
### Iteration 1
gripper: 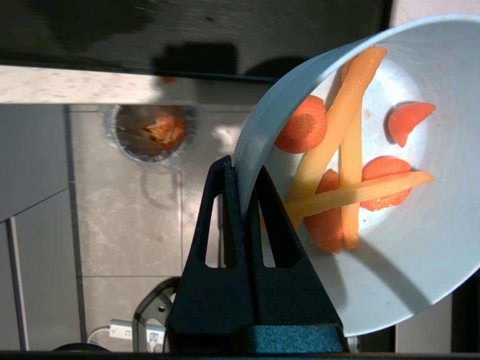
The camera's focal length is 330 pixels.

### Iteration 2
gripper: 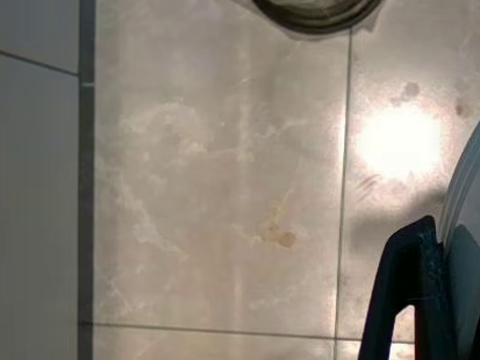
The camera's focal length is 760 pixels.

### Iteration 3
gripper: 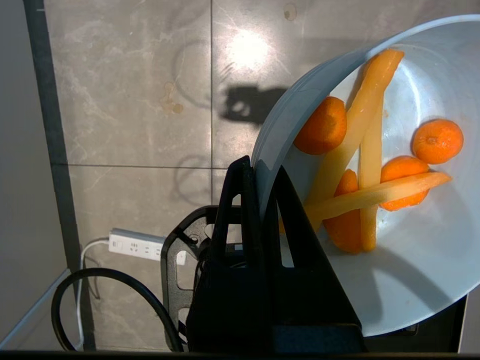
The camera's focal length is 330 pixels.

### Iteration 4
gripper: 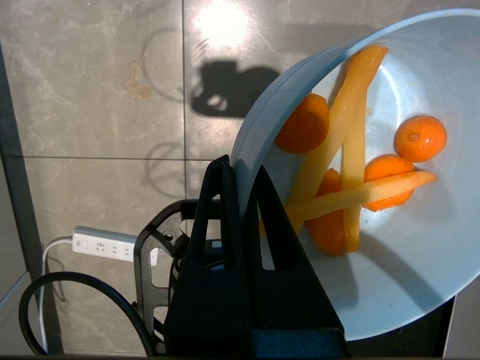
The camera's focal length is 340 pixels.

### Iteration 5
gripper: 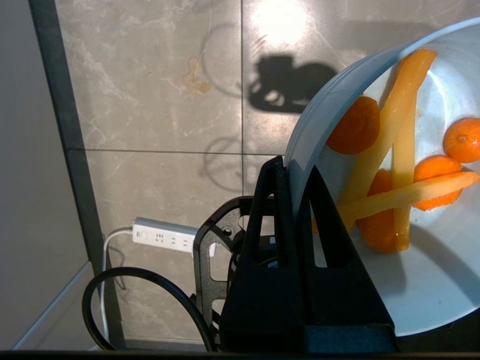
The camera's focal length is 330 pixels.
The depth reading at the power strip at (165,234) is 0.82 metres.
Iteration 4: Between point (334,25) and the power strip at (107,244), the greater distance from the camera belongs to the power strip at (107,244).
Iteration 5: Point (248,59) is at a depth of 0.67 metres.
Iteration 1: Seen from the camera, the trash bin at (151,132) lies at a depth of 0.92 metres.
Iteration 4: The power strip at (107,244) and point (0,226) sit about 0.23 metres from each other.
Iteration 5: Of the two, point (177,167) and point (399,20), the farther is point (177,167).
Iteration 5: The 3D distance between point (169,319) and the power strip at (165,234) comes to 0.32 metres.
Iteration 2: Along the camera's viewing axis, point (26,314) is 0.95 metres out.
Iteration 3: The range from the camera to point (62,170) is 0.82 metres.
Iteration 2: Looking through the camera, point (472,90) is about 1.08 metres away.
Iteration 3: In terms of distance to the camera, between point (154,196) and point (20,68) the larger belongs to point (154,196).
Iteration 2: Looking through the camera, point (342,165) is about 1.12 metres away.
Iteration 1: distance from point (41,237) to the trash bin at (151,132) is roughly 0.41 metres
